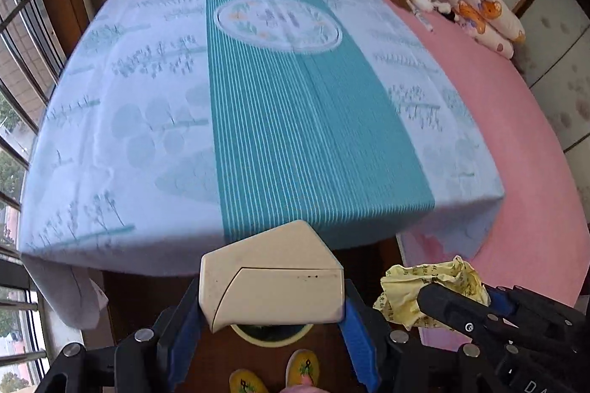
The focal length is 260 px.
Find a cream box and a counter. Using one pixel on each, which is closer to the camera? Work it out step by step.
Cream box: pixel (274, 276), depth ≈ 10.3 cm
Counter: pixel (168, 170), depth ≈ 21.8 cm
Compare the depths: 10.3 < 21.8
Closer to the camera: cream box
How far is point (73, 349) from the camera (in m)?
0.061
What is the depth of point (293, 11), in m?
0.340
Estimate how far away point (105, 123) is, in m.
0.224
